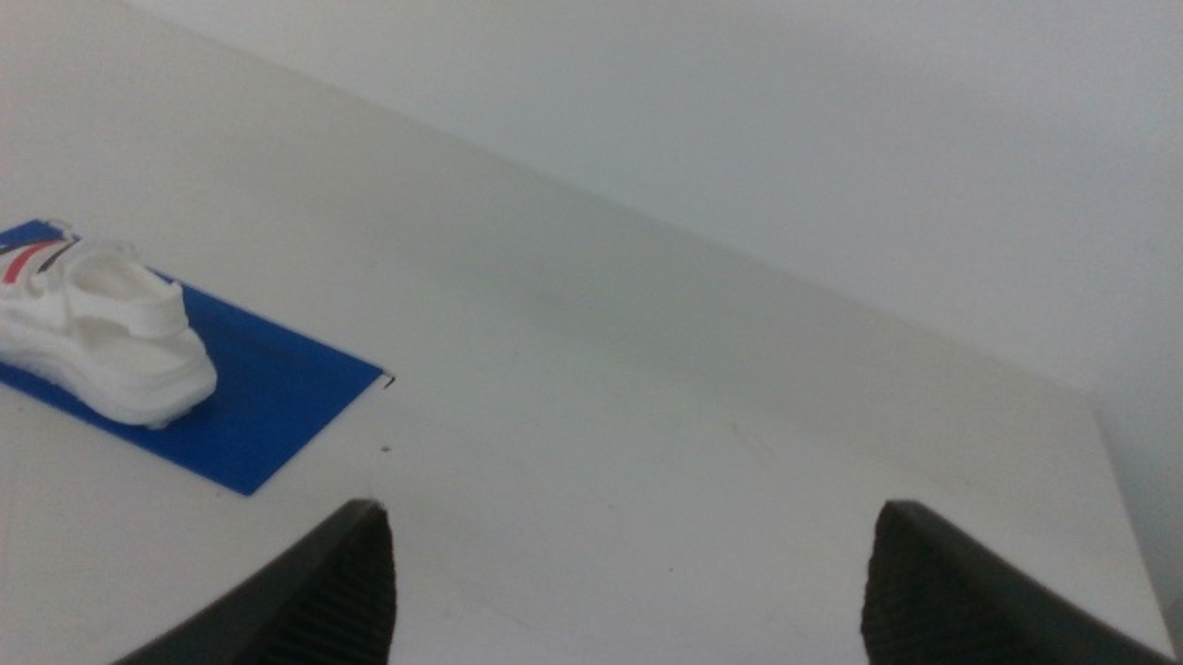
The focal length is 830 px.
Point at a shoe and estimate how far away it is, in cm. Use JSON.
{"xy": [97, 333], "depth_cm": 32.4}
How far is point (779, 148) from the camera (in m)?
0.592
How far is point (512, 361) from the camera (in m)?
0.443
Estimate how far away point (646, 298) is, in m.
0.540
